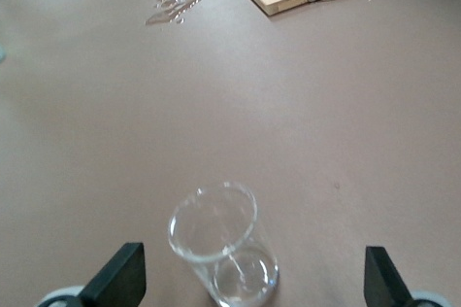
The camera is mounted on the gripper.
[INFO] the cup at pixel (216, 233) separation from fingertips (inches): 4
